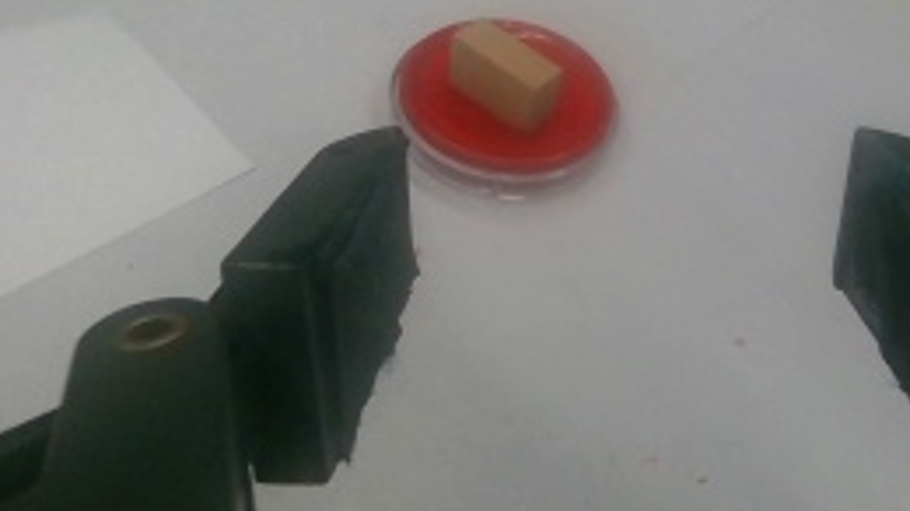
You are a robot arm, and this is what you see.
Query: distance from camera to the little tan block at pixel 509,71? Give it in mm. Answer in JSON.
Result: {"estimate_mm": 240}
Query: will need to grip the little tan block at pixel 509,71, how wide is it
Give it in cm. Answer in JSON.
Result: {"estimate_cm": 2.3}
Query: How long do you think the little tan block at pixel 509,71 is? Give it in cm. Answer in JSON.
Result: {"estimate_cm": 3.9}
